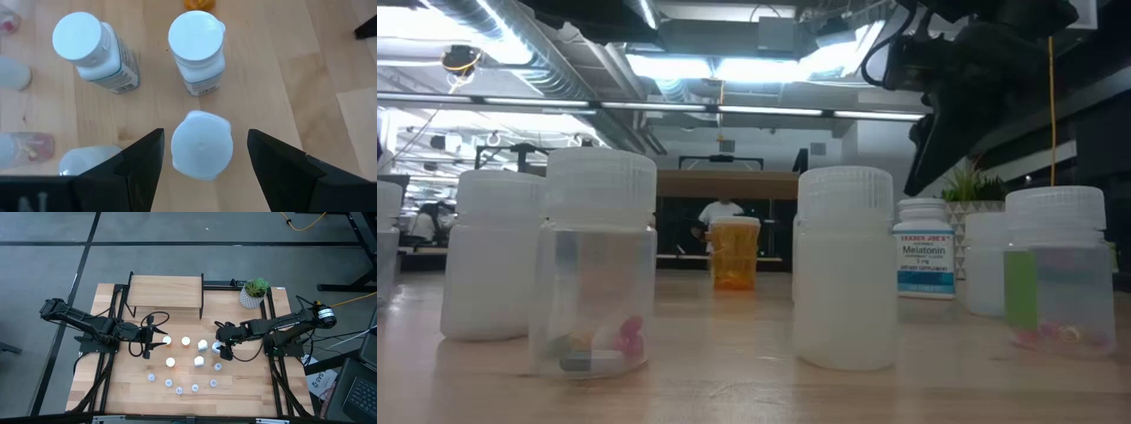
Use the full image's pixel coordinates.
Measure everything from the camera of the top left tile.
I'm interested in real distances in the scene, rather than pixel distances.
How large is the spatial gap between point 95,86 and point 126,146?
0.078 m

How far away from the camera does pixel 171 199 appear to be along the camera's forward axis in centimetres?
19.3

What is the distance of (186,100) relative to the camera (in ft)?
0.689

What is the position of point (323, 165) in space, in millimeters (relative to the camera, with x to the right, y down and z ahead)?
(49, 21, 69)

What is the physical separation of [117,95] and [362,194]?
8.40 inches

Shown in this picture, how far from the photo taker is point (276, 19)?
0.219 meters

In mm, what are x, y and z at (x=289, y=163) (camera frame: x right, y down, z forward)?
(38, 21, 70)

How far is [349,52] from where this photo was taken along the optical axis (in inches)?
8.10

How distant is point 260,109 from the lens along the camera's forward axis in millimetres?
203

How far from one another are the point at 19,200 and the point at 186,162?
89 mm

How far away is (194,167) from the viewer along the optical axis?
116 millimetres

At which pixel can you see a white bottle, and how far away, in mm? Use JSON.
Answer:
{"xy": [202, 144], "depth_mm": 116}

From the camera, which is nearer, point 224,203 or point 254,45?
point 224,203

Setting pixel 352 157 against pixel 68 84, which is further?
pixel 68 84

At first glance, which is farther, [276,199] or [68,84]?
[68,84]

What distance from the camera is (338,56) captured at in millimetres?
206

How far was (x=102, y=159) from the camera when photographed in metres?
0.159

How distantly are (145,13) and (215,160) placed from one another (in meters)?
0.201
